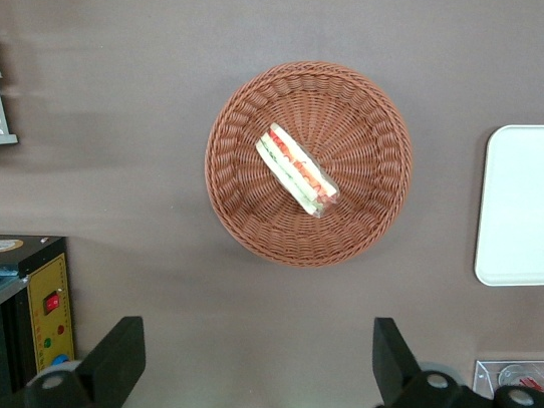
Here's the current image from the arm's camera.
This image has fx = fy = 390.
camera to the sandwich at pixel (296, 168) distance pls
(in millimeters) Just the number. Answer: 508
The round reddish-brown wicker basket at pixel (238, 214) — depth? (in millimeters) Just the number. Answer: 588
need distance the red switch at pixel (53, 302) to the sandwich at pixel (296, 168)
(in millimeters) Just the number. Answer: 413
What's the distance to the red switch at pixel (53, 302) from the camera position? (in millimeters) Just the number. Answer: 593
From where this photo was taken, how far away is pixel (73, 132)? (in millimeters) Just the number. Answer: 595
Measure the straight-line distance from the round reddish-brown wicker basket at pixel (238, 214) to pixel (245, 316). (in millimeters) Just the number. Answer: 188
